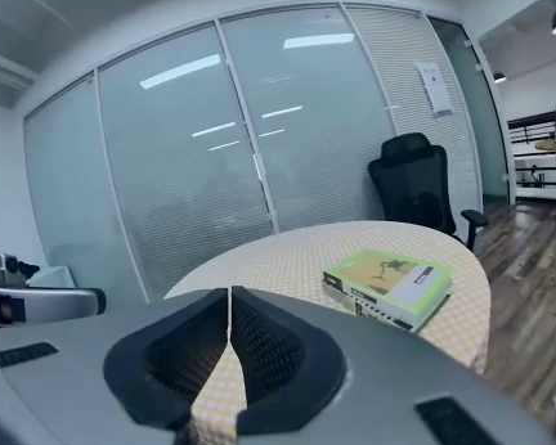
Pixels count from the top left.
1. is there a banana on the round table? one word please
no
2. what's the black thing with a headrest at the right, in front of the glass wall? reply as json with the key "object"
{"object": "office chair"}
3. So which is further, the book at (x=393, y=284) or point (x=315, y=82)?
point (x=315, y=82)
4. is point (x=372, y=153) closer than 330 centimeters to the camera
Yes.
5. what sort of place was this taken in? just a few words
an office with glass partitions
